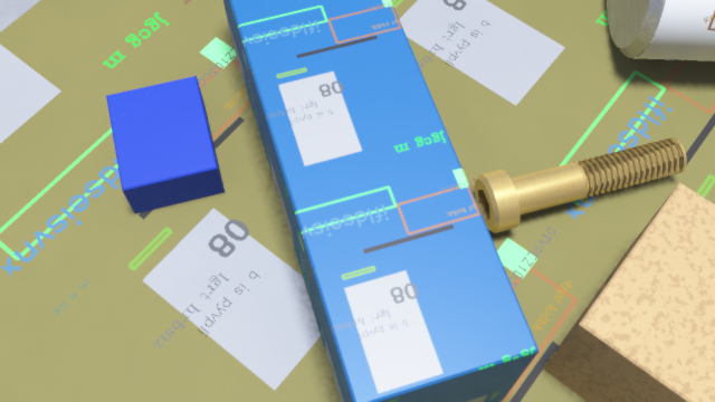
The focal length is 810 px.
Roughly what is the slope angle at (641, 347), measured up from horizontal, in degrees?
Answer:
0
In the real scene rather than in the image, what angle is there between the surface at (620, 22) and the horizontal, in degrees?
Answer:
90
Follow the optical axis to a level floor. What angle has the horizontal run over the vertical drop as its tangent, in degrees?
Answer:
27
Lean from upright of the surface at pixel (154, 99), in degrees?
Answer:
90
